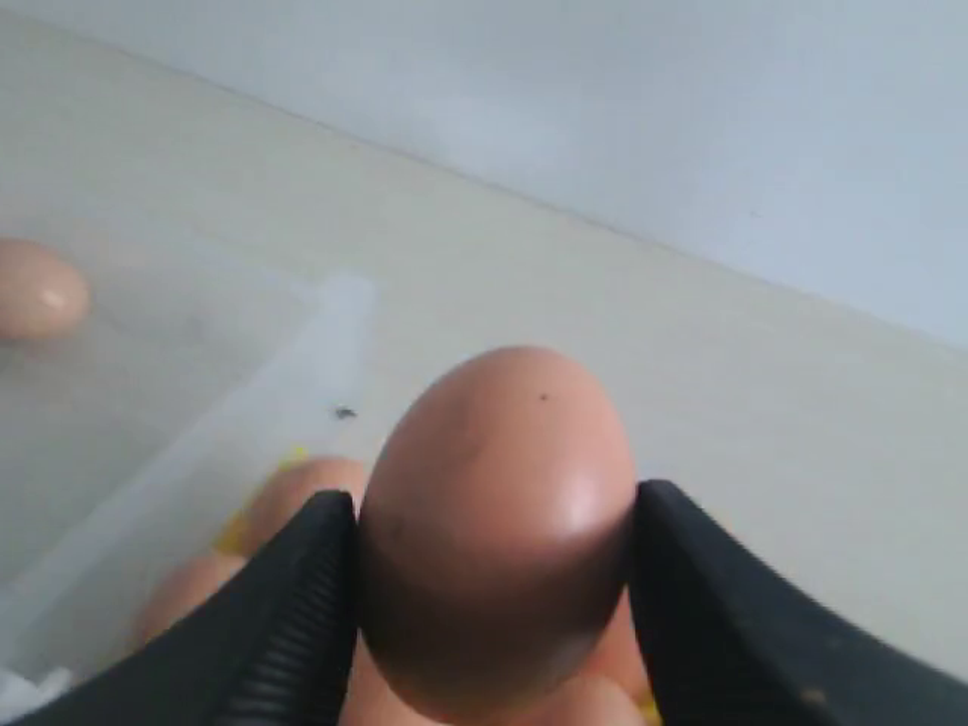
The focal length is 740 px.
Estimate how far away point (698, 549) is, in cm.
9.3
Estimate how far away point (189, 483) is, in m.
0.224
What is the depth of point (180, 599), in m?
0.181
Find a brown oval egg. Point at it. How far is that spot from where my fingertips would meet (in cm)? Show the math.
Where the fingertips would meet: at (490, 543), depth ≈ 12.0 cm
Brown oval egg: at (495, 510), depth ≈ 9.7 cm
Forward = object depth - fingertip depth = 9.7 - 12.0 = -2.3 cm
Right of the fingertips ≈ 0.0 cm
Down from the fingertips ≈ -1.1 cm
Straight-line distance = sqrt(forward^2 + right^2 + down^2) = sqrt((-2.3)^2 + 0.0^2 + (-1.1)^2) = 2.5 cm
